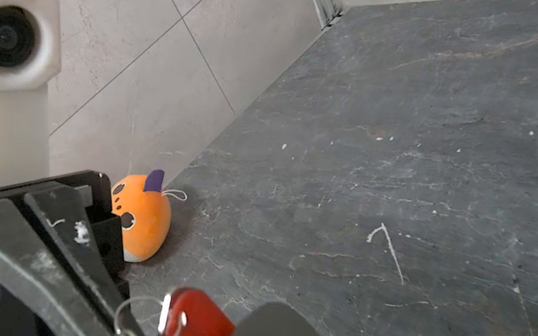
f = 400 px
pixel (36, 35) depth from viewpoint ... 11.6 cm
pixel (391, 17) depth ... 74.0 cm
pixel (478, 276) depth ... 38.9 cm
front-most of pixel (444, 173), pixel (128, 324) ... pixel (128, 324)
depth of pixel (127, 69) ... 66.6 cm
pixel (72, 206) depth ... 13.4 cm
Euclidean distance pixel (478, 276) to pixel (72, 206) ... 35.4 cm
